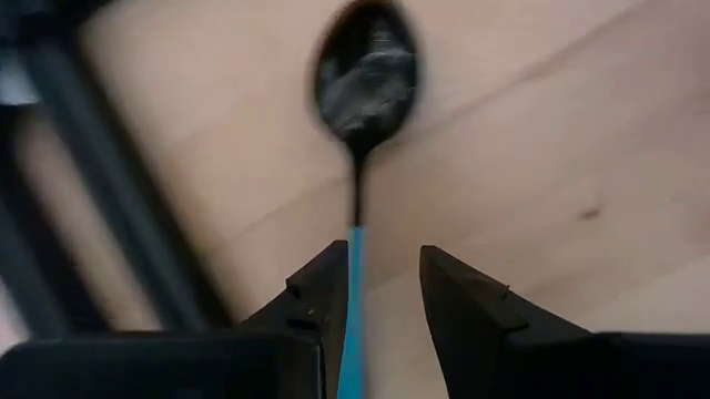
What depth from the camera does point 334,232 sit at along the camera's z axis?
0.482ft

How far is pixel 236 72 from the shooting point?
149 mm

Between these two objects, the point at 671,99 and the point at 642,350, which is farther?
the point at 671,99

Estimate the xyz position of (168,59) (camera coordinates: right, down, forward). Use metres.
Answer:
(-0.081, -0.061, 0.152)

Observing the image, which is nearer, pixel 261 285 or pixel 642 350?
pixel 642 350

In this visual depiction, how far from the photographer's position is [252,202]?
150 mm

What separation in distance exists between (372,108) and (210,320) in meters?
0.103

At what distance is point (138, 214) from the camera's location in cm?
14.0

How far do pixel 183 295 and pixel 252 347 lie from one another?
4.65 inches

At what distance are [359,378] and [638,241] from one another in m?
0.120

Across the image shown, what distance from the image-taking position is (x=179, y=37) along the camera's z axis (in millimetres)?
151

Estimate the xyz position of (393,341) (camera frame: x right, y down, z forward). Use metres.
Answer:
(0.014, 0.056, 0.146)

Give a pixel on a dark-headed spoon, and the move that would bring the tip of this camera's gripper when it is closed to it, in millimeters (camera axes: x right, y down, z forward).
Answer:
(365, 79), offset (-7, -64, 20)

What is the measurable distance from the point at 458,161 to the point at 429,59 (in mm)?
41

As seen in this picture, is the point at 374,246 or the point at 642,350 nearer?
the point at 642,350

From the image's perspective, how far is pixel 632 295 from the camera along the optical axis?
13.4cm

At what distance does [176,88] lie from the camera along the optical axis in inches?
6.00

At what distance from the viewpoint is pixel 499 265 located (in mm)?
140
